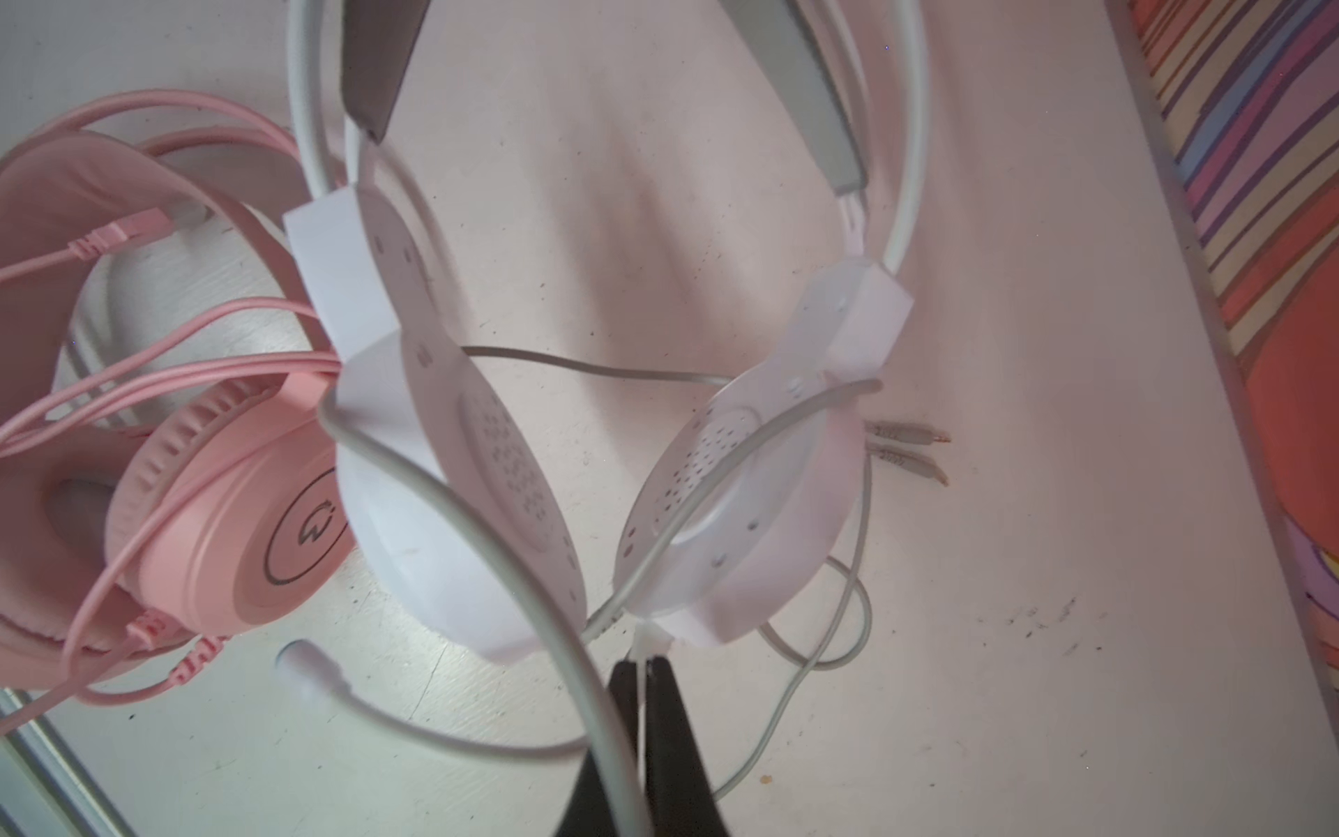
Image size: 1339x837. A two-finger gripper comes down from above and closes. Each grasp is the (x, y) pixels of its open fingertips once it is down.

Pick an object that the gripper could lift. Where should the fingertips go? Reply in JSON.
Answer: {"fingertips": [[320, 538], [425, 763]]}

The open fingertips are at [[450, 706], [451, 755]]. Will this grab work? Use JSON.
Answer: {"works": false, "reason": "finger_hits_object"}

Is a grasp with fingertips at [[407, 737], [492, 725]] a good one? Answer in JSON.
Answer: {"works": true}

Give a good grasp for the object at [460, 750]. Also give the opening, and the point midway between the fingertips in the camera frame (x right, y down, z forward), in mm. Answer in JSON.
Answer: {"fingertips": [[425, 738], [476, 724]], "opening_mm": 28, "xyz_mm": [-108, 166, 264]}

